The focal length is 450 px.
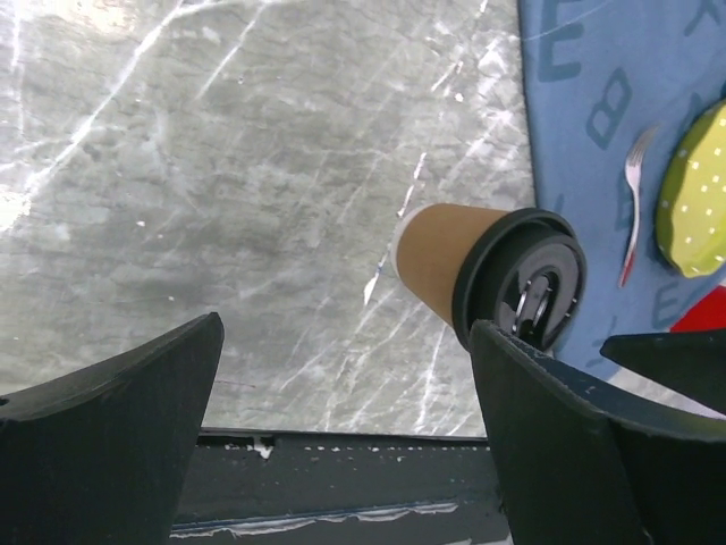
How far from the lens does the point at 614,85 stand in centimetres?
34.6

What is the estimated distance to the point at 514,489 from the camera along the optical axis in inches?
4.17

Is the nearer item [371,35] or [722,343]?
[722,343]

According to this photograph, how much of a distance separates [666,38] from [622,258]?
0.631 feet

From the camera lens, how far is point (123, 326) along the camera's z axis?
23.8cm

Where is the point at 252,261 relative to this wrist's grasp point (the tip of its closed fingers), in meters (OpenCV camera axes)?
(-0.058, -0.026, 0.112)

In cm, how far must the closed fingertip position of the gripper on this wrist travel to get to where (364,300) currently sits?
16.0

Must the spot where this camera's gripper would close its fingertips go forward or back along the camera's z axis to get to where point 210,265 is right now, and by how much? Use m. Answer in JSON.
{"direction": "forward", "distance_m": 0.101}

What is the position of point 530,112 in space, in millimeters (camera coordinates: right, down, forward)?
(122, -117, 319)

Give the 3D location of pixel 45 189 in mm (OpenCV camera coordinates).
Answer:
(-145, -40, 202)

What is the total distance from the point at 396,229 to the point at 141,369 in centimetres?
22.3

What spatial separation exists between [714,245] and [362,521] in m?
0.49

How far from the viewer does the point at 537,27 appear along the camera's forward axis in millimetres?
291

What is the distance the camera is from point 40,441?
6.7 centimetres

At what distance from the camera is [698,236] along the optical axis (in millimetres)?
484

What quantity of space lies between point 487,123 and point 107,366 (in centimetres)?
28.5

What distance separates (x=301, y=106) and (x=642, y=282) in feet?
1.37

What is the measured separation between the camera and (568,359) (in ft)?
1.43

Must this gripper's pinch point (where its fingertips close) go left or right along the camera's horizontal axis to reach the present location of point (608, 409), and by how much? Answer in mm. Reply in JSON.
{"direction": "right", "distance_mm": 49}

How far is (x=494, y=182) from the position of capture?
0.33m

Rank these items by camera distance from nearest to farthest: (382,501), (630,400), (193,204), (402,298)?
1. (630,400)
2. (193,204)
3. (402,298)
4. (382,501)

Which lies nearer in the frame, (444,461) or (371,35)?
(371,35)

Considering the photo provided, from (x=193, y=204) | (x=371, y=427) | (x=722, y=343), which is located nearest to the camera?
(x=722, y=343)

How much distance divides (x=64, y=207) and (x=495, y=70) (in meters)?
0.27

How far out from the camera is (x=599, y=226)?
397 millimetres

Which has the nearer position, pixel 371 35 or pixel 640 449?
pixel 640 449

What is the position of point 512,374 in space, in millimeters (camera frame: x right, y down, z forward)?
(37, 24, 109)
